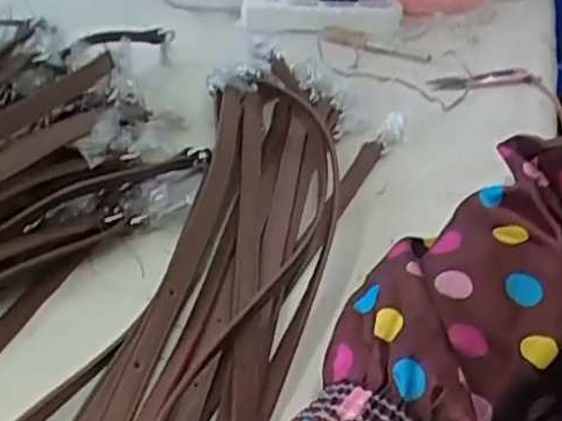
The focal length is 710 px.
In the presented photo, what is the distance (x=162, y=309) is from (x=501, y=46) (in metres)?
0.54

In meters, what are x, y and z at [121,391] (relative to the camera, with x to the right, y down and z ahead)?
(-0.078, 0.089, 0.347)

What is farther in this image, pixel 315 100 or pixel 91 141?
pixel 315 100

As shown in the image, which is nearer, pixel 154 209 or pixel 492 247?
pixel 492 247

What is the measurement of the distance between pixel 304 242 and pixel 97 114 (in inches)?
6.85

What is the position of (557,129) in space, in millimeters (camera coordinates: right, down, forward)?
(256, -75, 662)

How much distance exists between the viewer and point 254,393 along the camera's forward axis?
357 mm

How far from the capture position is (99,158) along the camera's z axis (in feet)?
1.53

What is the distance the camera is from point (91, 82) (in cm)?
50.7

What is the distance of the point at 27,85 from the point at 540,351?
384 mm

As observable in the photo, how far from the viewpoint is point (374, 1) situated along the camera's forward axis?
797mm

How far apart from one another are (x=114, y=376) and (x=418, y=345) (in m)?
0.15

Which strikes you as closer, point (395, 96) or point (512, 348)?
point (512, 348)

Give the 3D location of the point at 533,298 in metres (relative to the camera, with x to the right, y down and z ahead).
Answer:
(0.120, 0.042, 0.339)

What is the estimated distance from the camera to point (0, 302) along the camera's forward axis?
1.319 ft

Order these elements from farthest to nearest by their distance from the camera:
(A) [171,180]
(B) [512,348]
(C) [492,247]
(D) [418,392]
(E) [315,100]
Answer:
(E) [315,100]
(A) [171,180]
(C) [492,247]
(B) [512,348]
(D) [418,392]

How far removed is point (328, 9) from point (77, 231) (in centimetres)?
43.5

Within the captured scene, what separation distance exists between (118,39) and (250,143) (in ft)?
0.60

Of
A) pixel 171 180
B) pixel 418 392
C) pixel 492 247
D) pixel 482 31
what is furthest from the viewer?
pixel 482 31

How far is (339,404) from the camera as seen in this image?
28.8 cm

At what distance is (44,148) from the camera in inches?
17.27

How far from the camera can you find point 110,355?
358mm

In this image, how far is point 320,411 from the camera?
0.943ft
